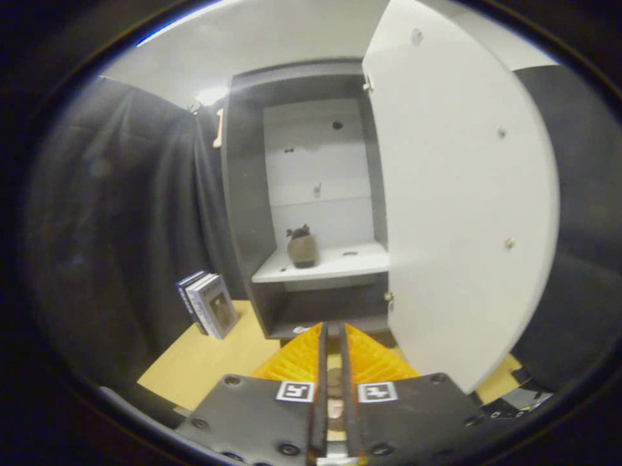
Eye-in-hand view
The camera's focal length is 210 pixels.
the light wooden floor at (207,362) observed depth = 51 cm
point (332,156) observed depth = 67 cm
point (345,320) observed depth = 54 cm
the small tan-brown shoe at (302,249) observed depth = 48 cm
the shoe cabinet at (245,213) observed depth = 50 cm
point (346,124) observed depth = 64 cm
